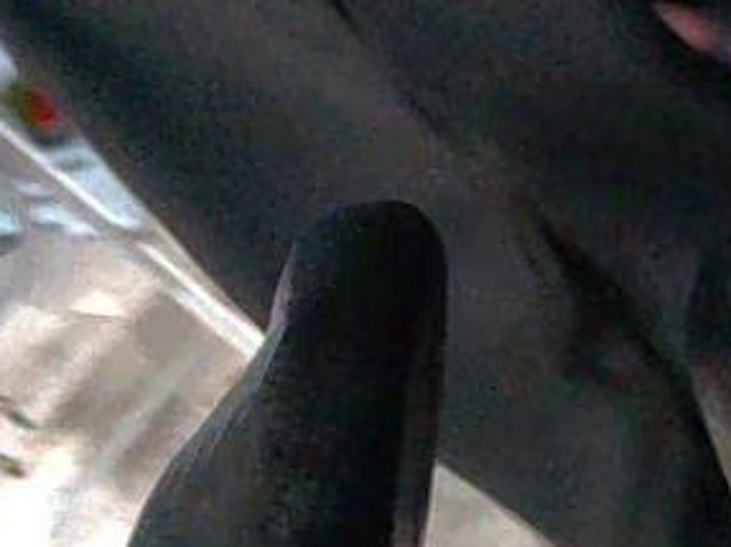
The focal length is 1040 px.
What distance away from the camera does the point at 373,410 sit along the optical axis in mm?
71

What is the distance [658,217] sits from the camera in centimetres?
10.0

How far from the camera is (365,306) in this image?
0.080 meters

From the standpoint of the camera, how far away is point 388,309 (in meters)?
0.081

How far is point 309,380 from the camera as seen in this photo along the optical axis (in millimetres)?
71

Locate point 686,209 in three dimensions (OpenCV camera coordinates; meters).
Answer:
(0.031, -0.006, 0.098)

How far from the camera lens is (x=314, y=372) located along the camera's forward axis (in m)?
0.072

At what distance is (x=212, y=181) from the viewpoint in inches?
6.61

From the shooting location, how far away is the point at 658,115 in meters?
0.091

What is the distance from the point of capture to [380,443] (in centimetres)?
6.9

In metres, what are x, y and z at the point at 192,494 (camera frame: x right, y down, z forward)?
(-0.010, 0.013, 0.066)
